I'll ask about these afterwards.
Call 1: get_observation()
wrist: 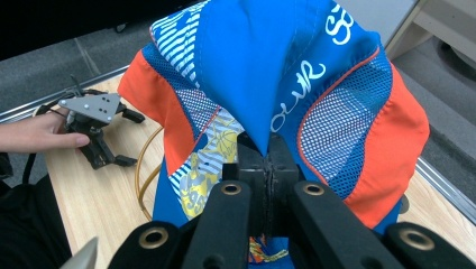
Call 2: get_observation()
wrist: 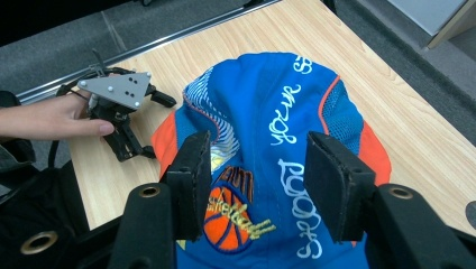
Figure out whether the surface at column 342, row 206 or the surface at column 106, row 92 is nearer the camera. surface at column 342, row 206
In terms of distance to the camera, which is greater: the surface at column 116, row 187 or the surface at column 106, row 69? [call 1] surface at column 106, row 69
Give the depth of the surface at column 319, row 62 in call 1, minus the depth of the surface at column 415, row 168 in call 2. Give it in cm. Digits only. -28.2
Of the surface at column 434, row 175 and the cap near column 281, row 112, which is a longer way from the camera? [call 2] surface at column 434, row 175
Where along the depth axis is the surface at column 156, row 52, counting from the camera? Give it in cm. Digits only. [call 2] 50.2
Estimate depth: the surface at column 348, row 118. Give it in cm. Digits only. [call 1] 11.9
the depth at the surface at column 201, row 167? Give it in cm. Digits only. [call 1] 13.2
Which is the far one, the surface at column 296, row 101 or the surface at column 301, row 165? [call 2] surface at column 296, row 101
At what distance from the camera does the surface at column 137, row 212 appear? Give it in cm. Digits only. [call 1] 41.4
